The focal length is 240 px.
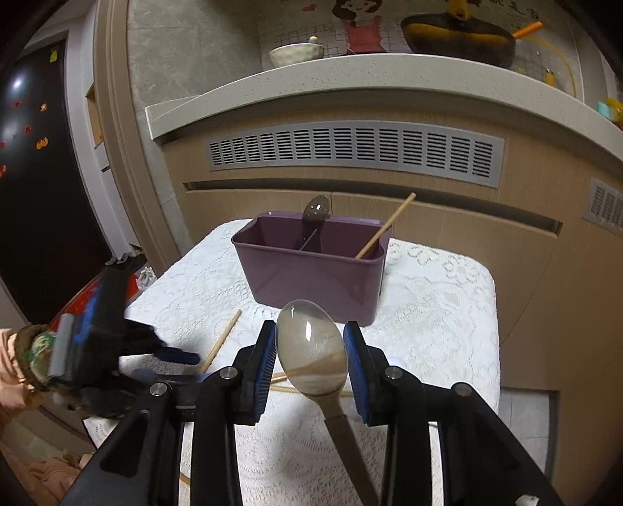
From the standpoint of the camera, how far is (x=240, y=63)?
672 millimetres

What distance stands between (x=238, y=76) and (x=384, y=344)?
100.7 cm

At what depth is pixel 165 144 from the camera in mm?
531

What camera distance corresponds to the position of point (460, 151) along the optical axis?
0.276 m

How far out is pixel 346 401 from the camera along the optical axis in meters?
0.216

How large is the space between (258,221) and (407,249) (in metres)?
0.254

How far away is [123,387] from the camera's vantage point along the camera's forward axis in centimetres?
14.8

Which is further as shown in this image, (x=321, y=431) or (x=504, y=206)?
(x=504, y=206)

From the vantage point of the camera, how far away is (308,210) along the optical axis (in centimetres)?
30.8

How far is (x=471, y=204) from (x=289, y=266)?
12.15 inches

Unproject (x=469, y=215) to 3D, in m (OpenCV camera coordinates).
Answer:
(0.261, -0.080, 0.324)

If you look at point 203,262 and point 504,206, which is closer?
point 504,206

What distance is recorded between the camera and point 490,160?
0.257 metres

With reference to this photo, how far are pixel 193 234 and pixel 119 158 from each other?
1.150 feet

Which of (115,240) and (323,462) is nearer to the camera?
(323,462)

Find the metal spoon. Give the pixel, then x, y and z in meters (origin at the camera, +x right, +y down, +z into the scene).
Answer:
[311,350], at (0.001, 0.041, 0.109)

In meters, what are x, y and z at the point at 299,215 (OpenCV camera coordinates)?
(-0.014, -0.068, 0.329)

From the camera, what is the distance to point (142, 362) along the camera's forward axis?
26.7cm
